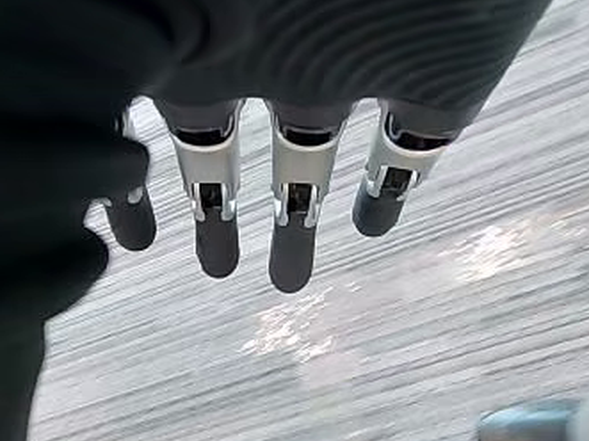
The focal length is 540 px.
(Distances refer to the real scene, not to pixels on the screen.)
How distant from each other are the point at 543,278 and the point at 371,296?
0.548 ft

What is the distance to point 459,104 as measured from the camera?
9.2cm

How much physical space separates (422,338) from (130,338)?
354 mm

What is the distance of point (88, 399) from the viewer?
645 millimetres

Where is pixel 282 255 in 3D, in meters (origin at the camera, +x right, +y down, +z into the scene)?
(-0.004, 0.011, 0.169)

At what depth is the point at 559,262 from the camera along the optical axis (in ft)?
1.79

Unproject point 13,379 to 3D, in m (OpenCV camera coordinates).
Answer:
(-0.029, 0.017, 0.053)

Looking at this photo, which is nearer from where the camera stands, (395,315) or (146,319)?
(395,315)

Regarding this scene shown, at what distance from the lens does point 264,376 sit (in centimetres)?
58.7

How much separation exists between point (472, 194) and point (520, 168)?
0.05 m

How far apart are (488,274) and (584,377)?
0.418 ft

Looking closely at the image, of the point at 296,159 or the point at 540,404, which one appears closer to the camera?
the point at 296,159

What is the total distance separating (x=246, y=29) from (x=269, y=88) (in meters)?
0.02

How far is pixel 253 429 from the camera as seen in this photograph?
57.1 centimetres

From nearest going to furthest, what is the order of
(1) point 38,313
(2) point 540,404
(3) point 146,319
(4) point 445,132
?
(1) point 38,313
(4) point 445,132
(2) point 540,404
(3) point 146,319

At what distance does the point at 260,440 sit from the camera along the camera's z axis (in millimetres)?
565

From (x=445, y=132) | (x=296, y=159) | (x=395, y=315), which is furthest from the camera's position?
(x=395, y=315)

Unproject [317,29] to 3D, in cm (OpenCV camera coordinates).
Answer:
(0.3, -2.2, 6.7)

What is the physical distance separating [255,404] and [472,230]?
0.30m

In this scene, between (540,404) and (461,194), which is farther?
(461,194)

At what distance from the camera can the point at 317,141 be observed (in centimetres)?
13.2

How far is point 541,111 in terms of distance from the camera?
59.9 centimetres

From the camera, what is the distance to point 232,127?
12.4 cm
